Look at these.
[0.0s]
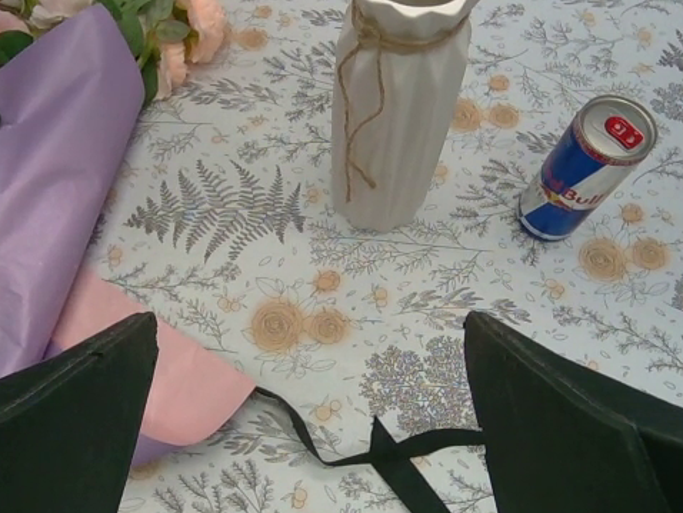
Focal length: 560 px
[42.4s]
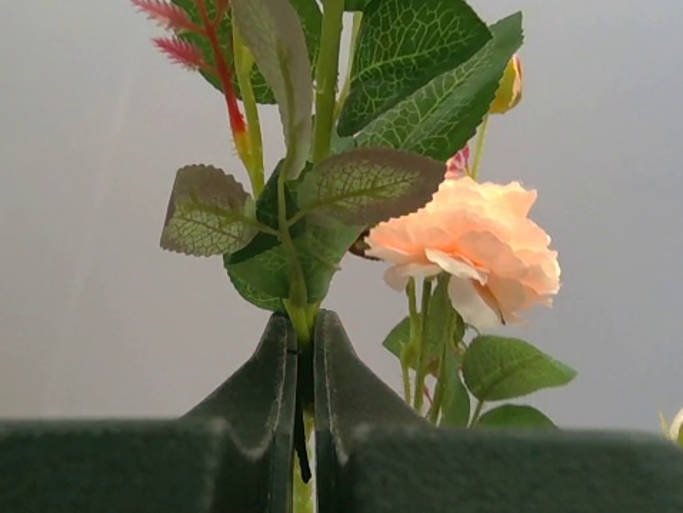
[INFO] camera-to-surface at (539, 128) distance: 53.1 cm
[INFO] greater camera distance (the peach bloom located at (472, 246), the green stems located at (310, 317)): the peach bloom
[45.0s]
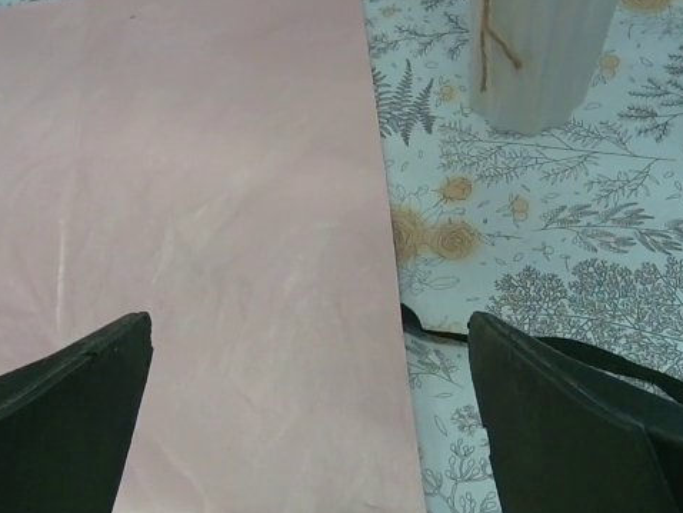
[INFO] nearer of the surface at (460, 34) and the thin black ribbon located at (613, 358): the thin black ribbon located at (613, 358)
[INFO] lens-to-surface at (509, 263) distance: 38.3 cm
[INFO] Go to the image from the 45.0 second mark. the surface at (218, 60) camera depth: 48.5 cm
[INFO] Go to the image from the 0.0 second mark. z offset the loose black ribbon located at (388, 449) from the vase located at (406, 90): 10.4 cm
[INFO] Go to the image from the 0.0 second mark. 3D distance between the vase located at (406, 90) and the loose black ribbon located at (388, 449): 25.6 cm
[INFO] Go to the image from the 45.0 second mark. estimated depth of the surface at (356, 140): 43.3 cm
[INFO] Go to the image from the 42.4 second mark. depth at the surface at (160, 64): 61.2 cm
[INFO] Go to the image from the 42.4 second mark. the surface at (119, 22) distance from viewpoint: 62.2 cm
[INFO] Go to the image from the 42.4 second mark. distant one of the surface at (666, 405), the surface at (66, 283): the surface at (66, 283)
